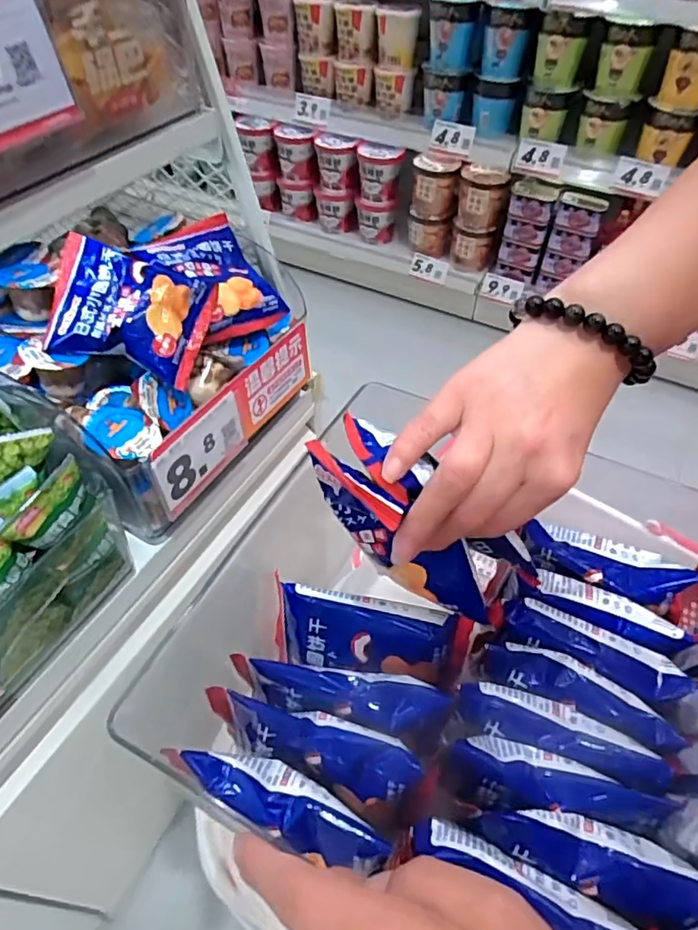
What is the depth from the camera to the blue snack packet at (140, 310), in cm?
41.6
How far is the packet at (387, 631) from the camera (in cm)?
32.4
